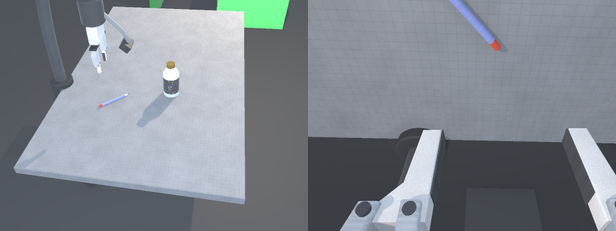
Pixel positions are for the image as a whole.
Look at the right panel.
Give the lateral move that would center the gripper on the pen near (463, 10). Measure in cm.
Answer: Left by 2.9 cm.
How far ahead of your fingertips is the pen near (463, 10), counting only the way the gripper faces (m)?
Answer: 0.168 m.
